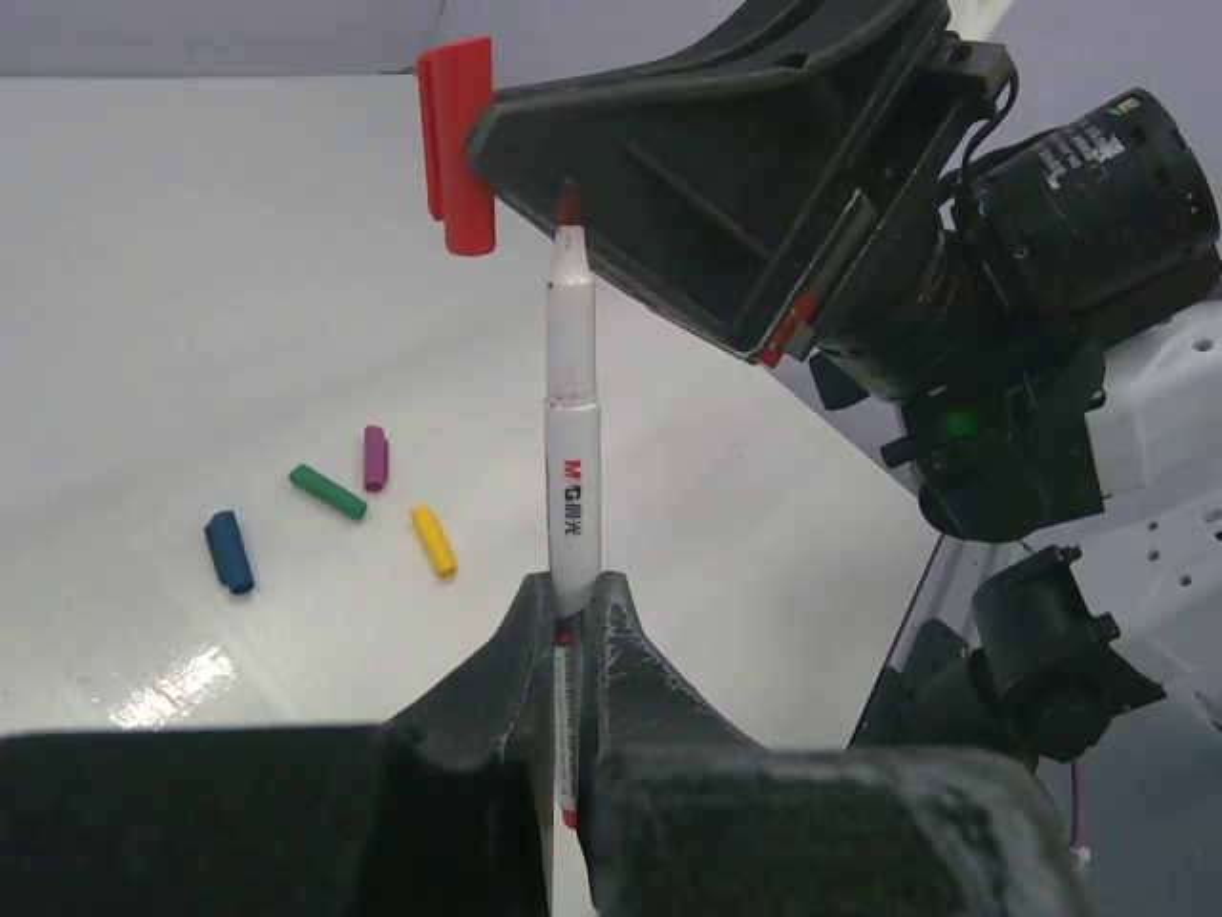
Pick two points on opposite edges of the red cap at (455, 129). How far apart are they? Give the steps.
Real size ≈ 4.0 cm
Edge pixels: (454, 45), (458, 255)
Apparent size = √((458 − 454)² + (255 − 45)²) = 210 px
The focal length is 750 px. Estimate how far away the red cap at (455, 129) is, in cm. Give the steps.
Distance from the camera = focal length × real size / apparent size = 750 × 4.0 / 210 = 14.3 cm
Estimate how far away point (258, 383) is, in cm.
42.7
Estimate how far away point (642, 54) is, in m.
0.693
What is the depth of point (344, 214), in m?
0.573
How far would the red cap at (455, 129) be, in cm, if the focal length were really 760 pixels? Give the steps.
Distance from the camera = focal length × real size / apparent size = 760 × 4.0 / 210 = 14.5 cm
